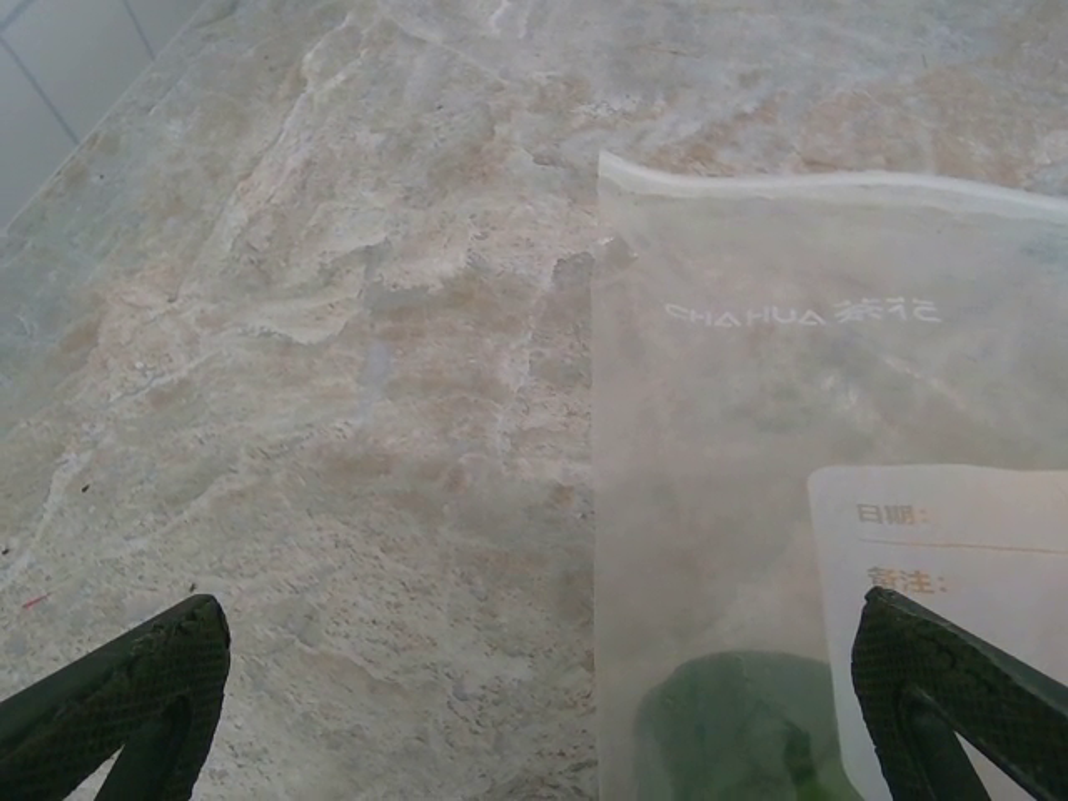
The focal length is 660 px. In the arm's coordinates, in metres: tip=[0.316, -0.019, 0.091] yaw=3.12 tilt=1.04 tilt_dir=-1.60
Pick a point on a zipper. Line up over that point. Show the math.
Zipper: at (801, 182)
Where the gripper would land: (541, 708)
Error right in the picture ≈ 0.112 m
Error up in the picture ≈ 0.198 m
Picture right, in the arm's axes = (cos(yaw), sin(yaw)) = (cos(3.12), sin(3.12)) = (-1.000, 0.022)
Picture up, in the arm's axes = (-sin(yaw), cos(yaw)) = (-0.022, -1.000)
Move = error right × picture right + error up × picture up = 0.112 × (-1.000, 0.022) + 0.198 × (-0.022, -1.000) = (-0.116, -0.196) m
Goal = tip + move = (0.316, -0.019) + (-0.116, -0.196) = (0.200, -0.215) m
Length of the move = √((-0.116)² + (-0.196)²) = 0.228 m
Lined up before moving (within 0.02 m)? 0.228 ≥ 0.02, so no
